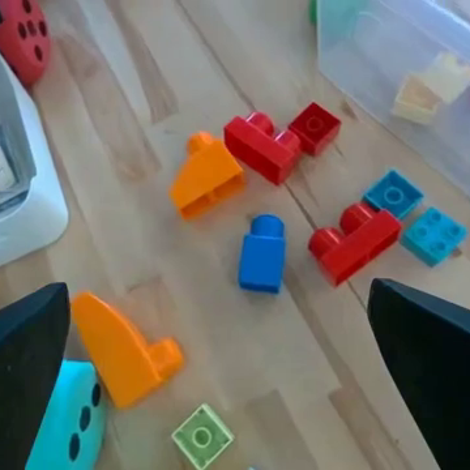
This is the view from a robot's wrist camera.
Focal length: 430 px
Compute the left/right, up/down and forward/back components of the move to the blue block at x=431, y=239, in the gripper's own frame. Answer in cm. 16.9 cm to the right, 5.9 cm down and 19.8 cm forward.
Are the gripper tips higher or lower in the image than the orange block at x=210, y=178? Lower.
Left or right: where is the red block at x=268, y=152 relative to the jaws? Right.
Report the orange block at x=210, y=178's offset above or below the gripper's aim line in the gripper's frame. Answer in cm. 2.6 cm down.
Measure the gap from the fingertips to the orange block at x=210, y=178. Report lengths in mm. About 254 mm.
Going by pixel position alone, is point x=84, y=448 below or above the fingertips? Below.
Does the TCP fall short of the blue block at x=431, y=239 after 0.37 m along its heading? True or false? False.
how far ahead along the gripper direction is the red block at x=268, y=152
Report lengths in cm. About 25.5 cm.
